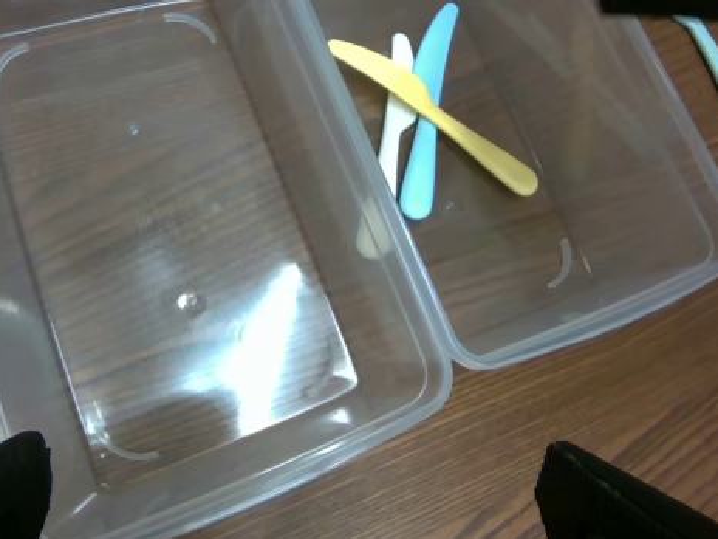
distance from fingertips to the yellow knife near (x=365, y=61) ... 0.310 m
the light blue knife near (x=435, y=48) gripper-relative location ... 0.099 m to the right / 0.063 m up / 0.332 m forward
